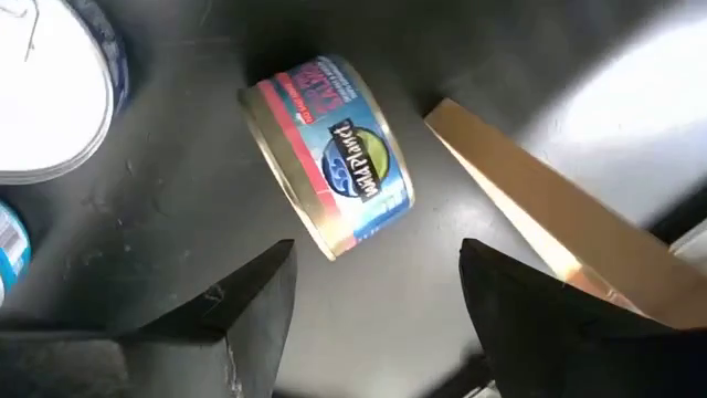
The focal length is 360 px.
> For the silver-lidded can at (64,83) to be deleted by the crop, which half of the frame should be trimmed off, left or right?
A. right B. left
B
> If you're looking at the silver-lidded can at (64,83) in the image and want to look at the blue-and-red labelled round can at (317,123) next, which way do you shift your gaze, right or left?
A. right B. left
A
